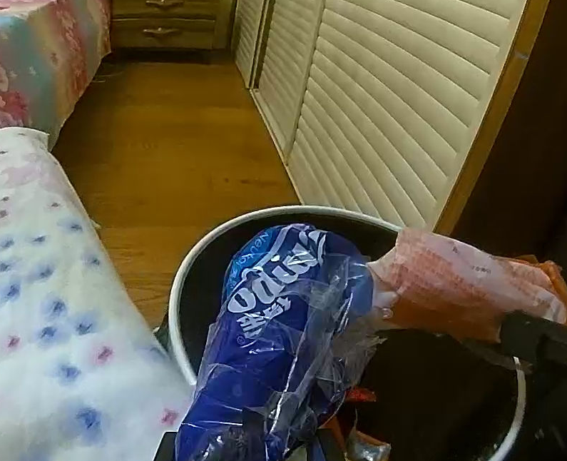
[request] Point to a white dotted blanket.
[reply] (14, 357)
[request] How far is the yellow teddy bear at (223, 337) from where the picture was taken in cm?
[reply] not in the image
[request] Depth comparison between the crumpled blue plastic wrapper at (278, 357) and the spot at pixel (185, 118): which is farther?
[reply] spot at pixel (185, 118)
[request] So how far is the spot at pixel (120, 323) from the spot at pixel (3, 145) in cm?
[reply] 20.4
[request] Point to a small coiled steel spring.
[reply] not in frame
